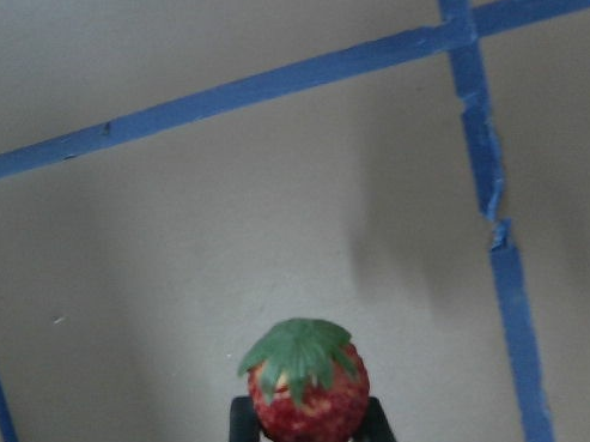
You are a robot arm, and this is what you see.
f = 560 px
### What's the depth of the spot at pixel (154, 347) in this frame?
233 mm

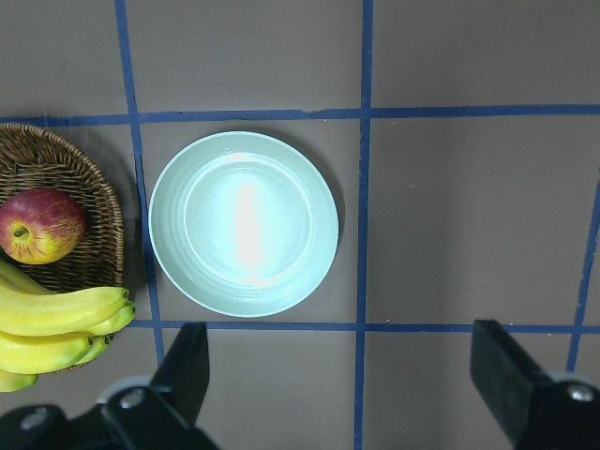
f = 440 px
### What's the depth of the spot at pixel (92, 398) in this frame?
552 mm

